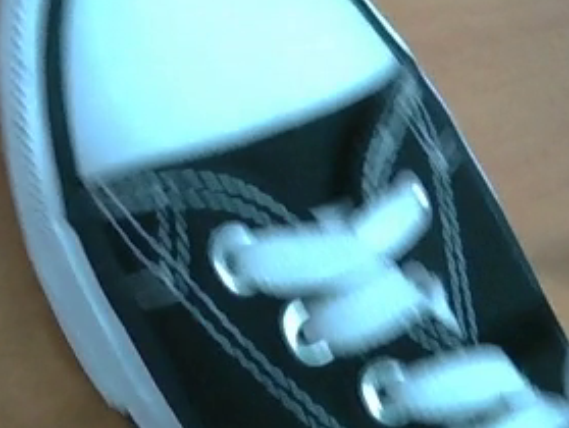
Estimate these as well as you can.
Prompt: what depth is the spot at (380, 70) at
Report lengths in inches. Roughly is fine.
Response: ~6 inches

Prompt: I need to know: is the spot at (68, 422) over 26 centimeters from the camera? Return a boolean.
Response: false

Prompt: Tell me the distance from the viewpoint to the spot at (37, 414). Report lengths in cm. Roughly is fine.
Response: ~14 centimeters

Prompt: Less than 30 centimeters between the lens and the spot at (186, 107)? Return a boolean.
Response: true

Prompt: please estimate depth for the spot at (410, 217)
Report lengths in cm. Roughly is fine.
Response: ~14 centimeters

